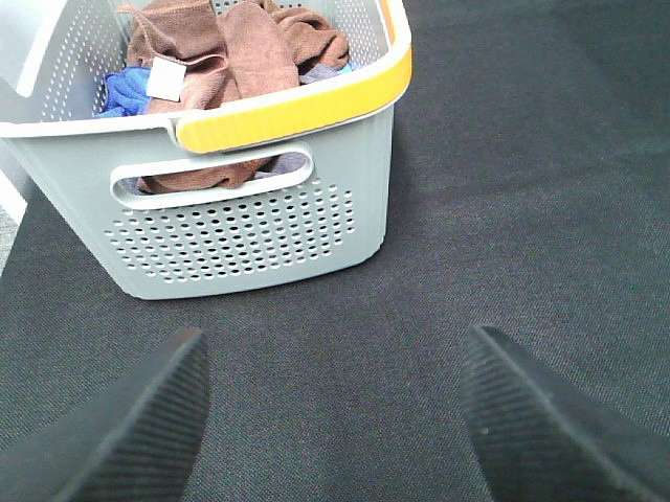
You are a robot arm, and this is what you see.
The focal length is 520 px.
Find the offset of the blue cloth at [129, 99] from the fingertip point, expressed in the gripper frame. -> Left 18.2 centimetres; up 1.3 centimetres; forward 39.0 centimetres.
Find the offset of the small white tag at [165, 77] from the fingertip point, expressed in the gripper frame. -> Left 13.6 centimetres; up 3.6 centimetres; forward 35.4 centimetres.
